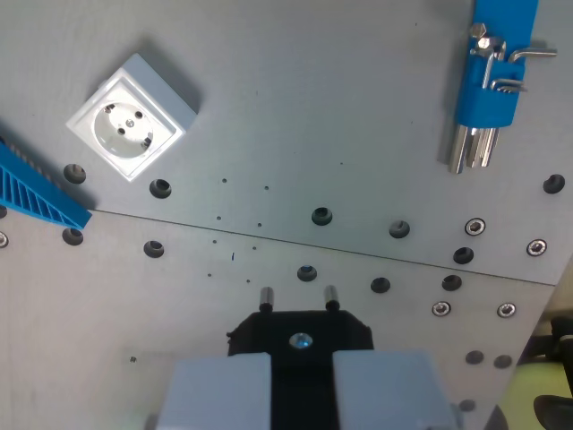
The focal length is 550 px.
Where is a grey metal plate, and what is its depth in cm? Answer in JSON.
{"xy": [340, 116], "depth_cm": 43.2}
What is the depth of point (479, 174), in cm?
45.5
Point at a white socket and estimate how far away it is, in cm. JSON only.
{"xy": [132, 126], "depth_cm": 40.1}
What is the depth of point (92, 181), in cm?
45.6
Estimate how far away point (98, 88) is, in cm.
41.2
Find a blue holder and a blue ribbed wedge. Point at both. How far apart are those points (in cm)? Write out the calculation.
Blue holder: at (491, 63), depth ≈ 39.4 cm
Blue ribbed wedge: at (36, 193), depth ≈ 42.4 cm
Gap in the image plane ≈ 34.8 cm
Depth gap = 42.4 − 39.4 = 3.0 cm
Total distance = √(gap in the image plane² + depth gap²) = √(34.8² + 3.0²) = 34.9 cm
